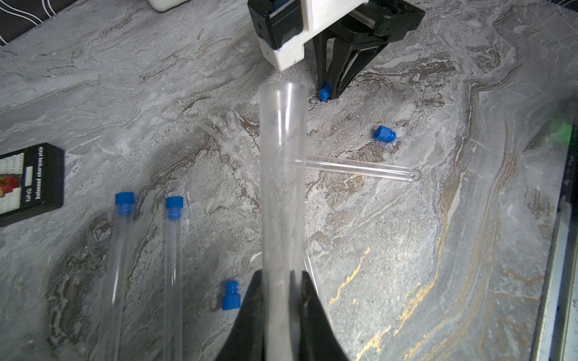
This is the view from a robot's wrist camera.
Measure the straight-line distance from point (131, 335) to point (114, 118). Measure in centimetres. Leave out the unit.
22.3
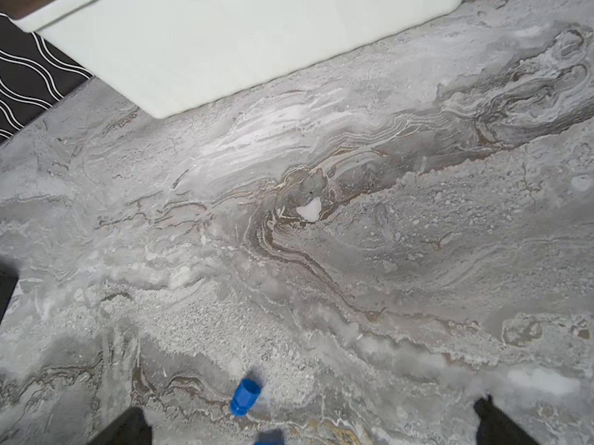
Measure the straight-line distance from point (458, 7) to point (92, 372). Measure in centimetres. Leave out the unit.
43.4
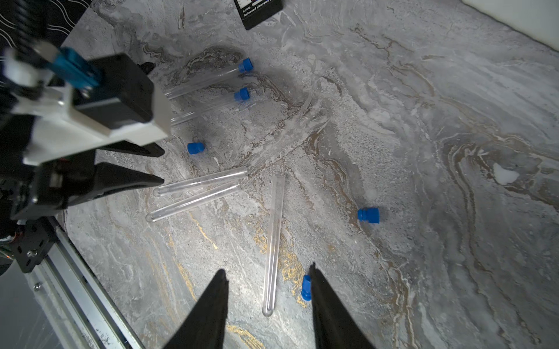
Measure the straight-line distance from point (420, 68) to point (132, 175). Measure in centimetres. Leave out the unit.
35.2
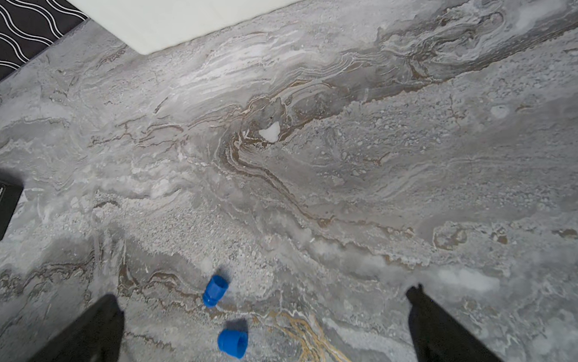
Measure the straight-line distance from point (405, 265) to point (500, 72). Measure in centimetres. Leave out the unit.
15.5
